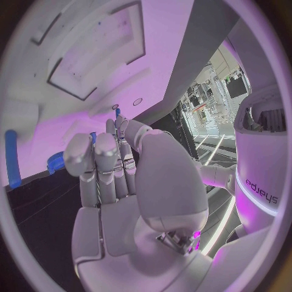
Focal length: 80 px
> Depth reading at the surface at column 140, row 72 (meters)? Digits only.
0.096
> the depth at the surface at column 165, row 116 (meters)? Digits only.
0.685
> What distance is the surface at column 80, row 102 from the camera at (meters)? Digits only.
0.080
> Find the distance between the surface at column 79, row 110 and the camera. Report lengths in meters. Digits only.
0.088
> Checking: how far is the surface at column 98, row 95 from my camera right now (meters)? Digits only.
0.088
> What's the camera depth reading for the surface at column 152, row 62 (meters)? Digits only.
0.088
